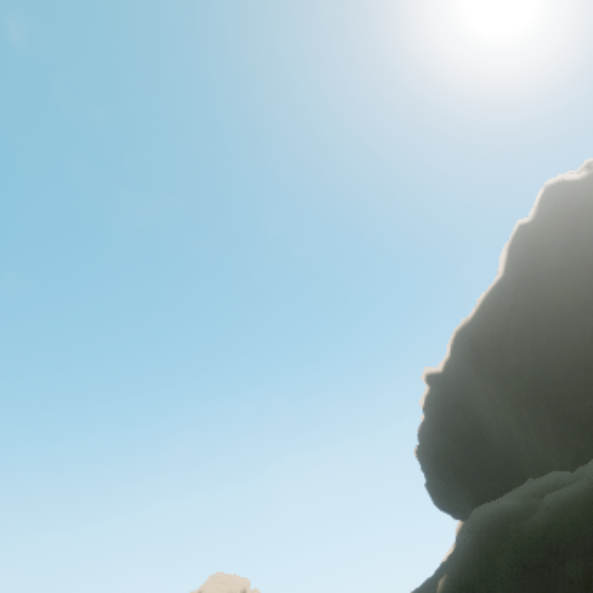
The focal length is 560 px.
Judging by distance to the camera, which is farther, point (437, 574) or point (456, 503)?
point (456, 503)

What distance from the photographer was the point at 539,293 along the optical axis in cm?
4020

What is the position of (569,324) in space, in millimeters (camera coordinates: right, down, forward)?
(19670, 2074, 39225)

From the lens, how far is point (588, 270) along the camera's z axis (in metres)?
38.5

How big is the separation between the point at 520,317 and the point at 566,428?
8.71 metres

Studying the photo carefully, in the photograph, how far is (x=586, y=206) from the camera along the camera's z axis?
42.1 metres

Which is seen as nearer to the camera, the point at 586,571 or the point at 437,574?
the point at 586,571

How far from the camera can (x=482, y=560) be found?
25.1 metres

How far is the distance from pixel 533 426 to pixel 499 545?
17350mm

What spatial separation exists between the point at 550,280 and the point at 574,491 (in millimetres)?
19991

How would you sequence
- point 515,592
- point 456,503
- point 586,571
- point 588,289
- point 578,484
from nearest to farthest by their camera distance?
1. point 586,571
2. point 515,592
3. point 578,484
4. point 588,289
5. point 456,503

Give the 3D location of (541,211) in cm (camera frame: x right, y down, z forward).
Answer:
(1958, -669, 4369)

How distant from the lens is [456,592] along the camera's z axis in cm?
2510

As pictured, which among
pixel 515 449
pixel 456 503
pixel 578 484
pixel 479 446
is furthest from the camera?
pixel 456 503

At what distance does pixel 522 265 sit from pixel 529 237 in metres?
2.25

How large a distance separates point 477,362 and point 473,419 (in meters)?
7.68

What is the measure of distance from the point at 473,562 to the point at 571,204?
29.1 m

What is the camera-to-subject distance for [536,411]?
3925cm

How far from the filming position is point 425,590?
27431mm

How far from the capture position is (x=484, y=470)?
4813cm

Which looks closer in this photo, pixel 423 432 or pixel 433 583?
pixel 433 583

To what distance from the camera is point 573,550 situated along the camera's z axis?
22.2 meters

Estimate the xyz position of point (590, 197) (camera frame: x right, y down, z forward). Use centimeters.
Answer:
(2273, -756, 4221)
